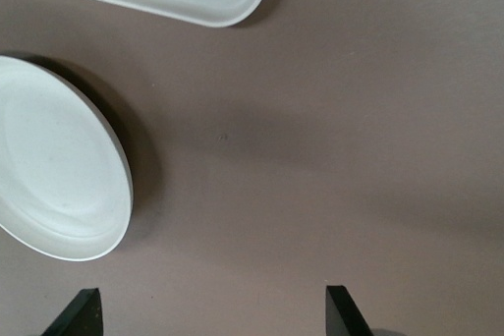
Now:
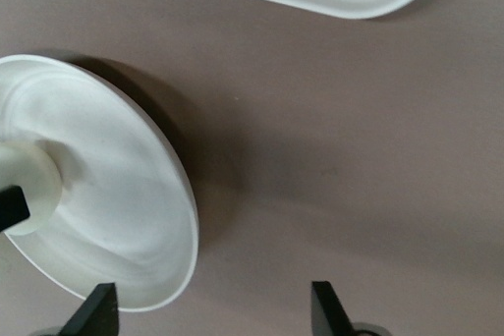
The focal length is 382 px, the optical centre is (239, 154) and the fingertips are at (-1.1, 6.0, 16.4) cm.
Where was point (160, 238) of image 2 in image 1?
[107, 200]
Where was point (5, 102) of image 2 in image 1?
out of view
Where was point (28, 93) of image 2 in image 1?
out of view
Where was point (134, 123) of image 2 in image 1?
[80, 108]
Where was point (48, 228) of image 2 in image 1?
[17, 200]
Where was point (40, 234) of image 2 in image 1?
[10, 205]
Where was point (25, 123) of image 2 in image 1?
out of view
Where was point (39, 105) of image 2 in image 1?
[6, 96]
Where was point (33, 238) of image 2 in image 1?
[5, 208]
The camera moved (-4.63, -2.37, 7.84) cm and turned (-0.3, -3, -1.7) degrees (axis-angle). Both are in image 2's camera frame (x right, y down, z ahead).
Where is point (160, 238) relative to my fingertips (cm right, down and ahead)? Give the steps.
In image 1: (107, 200)
Lens distortion: small
Without the rotation = (107, 200) rotated by (0.3, 3, 1.7) degrees = (128, 194)
Shift in y = 194 - 238 = -44 px
Pixels from centre = 194 - 154 = 40 px
Depth = (focal length * move down - pixels from centre * move ahead) / shift = (382 * (-2.37) - 40 * 7.84) / (-44) = (-905.34 - 313.6) / (-44) = -1218.94 / (-44) = 27.7 cm
Right of the camera = (x - centre x) * depth / focal length = (160 - 239) * 27.7 / 382 = -5.7 cm
Down from the camera = (y - centre y) * depth / focal length = (238 - 154) * 27.7 / 382 = 6.1 cm
From the fingertips = (right, down, depth) - fingertips = (-5.7, 6.1, 27.7) - (-1.1, 6.0, 16.4) = (-4.6, 0.1, 11.3) cm
If I closed now, would that point be between the fingertips? no
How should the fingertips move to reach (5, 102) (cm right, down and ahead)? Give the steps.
In image 1: out of view, so can't triangulate
Estimated depth: about 26.4 cm
Right of the camera: about -16.4 cm
Down from the camera: about -3.7 cm
From the fingertips = (right, down, depth) - fingertips = (-16.4, -3.7, 26.4) - (-1.1, 6.0, 16.4) = (-15.3, -9.7, 10.0) cm
If I closed now, would that point be between the fingertips? no
